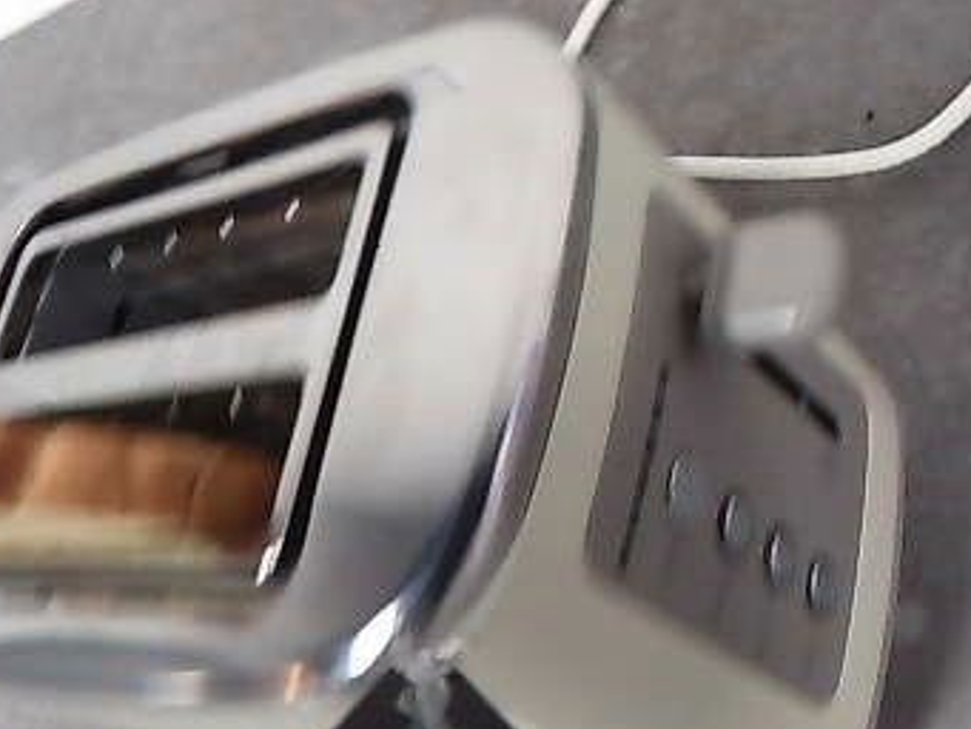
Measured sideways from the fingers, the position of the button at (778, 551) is 8 cm right.
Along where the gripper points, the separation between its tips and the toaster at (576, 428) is 11 cm.
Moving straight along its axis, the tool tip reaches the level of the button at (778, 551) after 15 cm.
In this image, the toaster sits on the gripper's right.
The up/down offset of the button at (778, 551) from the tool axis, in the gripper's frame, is 5 cm down.
